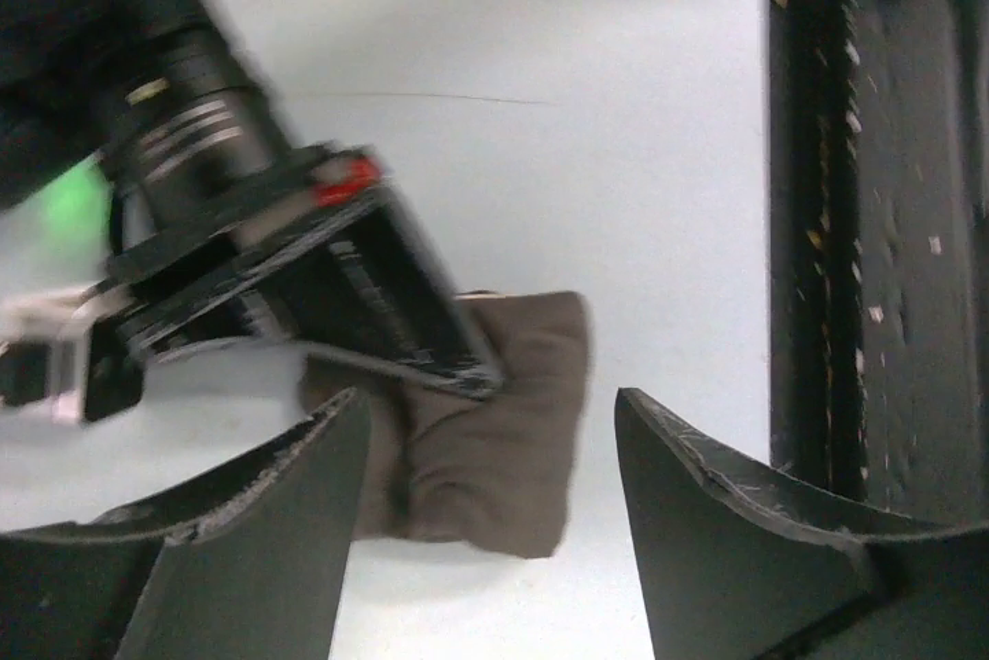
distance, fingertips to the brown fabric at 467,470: 6.4 centimeters
